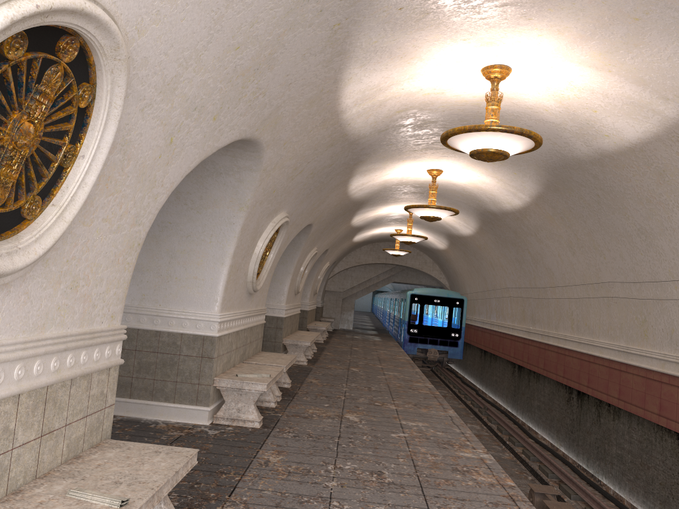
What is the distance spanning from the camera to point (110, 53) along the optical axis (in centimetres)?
248

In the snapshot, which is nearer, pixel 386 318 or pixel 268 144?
pixel 268 144

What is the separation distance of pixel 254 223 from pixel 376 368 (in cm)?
708

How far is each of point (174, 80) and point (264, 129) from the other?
6.11ft

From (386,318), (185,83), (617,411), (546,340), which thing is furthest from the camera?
(386,318)

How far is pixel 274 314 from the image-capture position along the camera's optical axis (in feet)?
41.2

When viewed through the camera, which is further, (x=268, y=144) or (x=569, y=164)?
(x=569, y=164)

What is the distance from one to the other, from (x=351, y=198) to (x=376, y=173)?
4.95 feet

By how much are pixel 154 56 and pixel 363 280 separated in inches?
915

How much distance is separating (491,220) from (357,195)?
3304 millimetres

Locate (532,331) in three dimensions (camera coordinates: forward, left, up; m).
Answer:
(13.42, -4.39, -1.76)

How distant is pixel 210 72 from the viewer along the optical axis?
355 cm

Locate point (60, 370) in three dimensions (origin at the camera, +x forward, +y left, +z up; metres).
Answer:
(3.10, 1.47, -0.61)

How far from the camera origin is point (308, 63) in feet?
15.0

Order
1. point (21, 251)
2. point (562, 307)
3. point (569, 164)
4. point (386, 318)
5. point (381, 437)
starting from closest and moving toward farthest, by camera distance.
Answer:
point (21, 251), point (381, 437), point (569, 164), point (562, 307), point (386, 318)

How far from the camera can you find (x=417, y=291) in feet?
69.0

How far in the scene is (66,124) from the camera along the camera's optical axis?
2.57 meters

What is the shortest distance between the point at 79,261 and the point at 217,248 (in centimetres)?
341

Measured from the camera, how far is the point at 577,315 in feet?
35.2

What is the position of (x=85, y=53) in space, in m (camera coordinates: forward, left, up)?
(2.44, 1.05, 0.84)

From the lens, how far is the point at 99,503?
8.90 feet

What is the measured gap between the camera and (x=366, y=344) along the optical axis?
775 inches

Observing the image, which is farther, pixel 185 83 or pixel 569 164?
pixel 569 164
